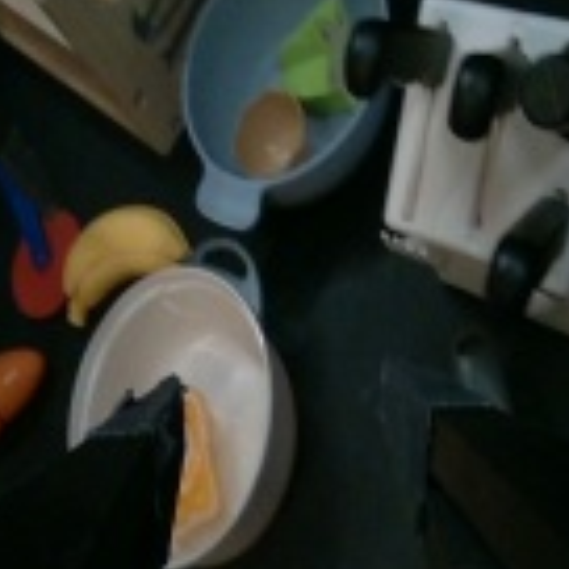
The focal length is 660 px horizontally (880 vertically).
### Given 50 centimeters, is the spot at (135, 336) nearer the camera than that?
yes

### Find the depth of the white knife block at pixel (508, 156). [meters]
approximately 0.231 meters

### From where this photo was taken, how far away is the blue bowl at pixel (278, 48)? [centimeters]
approximately 38.1 centimeters

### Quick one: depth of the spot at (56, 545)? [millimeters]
approximately 82 millimeters

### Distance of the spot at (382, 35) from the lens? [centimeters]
approximately 19.6 centimeters

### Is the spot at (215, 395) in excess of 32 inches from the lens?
no

